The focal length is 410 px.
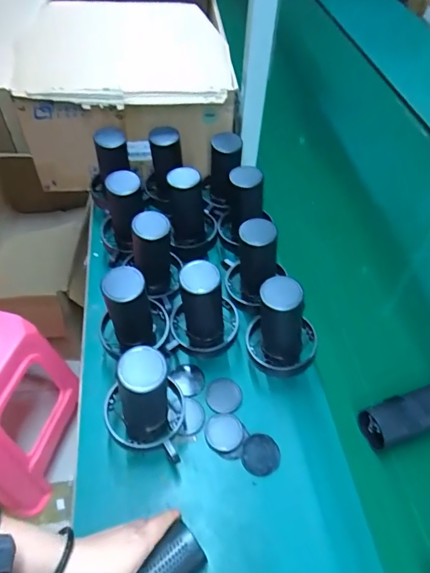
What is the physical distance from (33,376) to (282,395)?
1.04 meters

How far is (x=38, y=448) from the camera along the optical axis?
1103 mm

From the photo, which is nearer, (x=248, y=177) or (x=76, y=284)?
(x=248, y=177)

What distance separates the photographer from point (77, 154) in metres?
0.79

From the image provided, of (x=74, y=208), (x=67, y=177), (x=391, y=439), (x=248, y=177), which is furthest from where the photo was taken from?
(x=74, y=208)

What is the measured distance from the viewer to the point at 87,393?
24.15 inches

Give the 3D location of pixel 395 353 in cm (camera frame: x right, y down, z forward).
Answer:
(38.8, 14.4, 88.7)

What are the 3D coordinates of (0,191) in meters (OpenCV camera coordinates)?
(-0.821, -0.362, 1.580)

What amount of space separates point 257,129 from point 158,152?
0.22 metres

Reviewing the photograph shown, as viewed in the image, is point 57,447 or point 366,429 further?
point 57,447

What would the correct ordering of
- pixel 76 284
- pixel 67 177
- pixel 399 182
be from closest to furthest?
pixel 67 177 → pixel 399 182 → pixel 76 284

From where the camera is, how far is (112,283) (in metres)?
0.50

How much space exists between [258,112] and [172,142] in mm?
214

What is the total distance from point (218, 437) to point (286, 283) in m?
0.23

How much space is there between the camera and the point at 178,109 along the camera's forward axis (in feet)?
2.40

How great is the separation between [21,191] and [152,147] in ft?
3.47

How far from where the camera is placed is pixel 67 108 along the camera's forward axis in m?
0.71

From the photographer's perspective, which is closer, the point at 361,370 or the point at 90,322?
the point at 90,322

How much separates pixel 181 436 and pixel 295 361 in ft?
0.60

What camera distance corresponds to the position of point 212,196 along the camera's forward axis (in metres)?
0.78

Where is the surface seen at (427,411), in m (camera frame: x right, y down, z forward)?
(0.284, 0.168, 0.554)

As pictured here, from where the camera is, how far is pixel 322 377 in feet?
2.99

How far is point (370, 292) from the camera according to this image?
2.939ft
